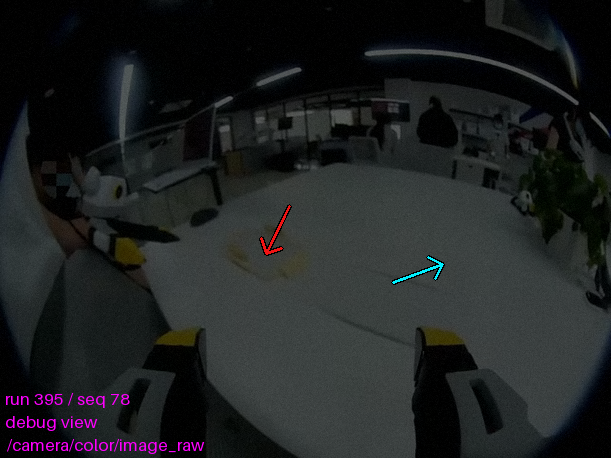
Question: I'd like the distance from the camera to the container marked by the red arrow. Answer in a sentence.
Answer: I'd say 0.385 m.

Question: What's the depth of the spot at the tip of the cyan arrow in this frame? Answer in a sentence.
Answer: The depth is 0.303 m.

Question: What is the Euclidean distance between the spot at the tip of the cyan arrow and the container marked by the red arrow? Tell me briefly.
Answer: approx 0.333 m

